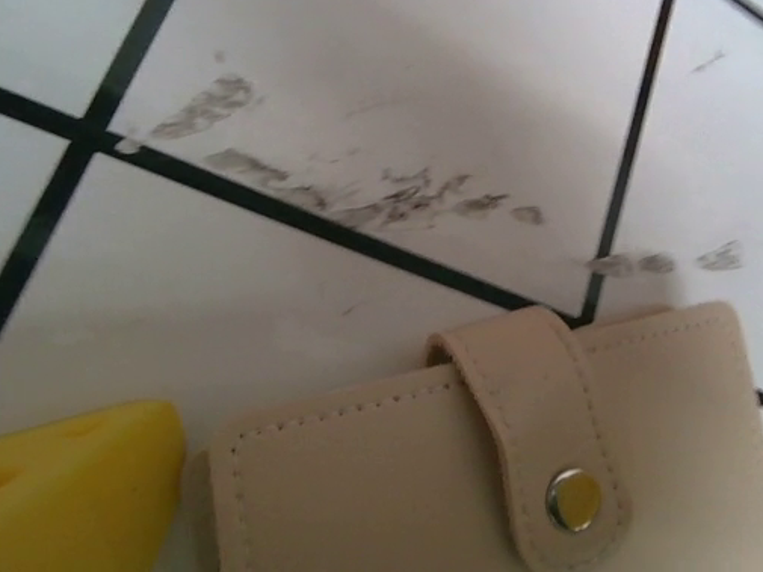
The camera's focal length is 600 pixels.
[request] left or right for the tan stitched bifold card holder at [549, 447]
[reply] right
